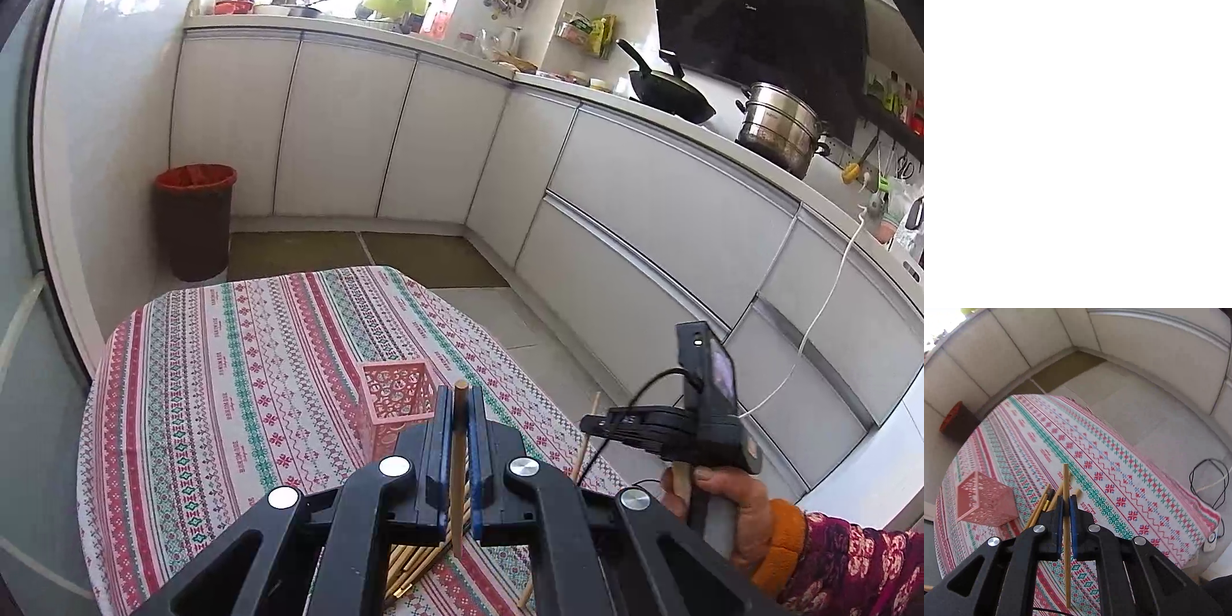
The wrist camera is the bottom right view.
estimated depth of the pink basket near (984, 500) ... 185 millimetres
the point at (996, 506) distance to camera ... 209 millimetres
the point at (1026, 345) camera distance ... 778 millimetres
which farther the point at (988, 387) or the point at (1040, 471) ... The point at (988, 387)
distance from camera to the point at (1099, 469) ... 247 millimetres
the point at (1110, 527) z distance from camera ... 201 millimetres
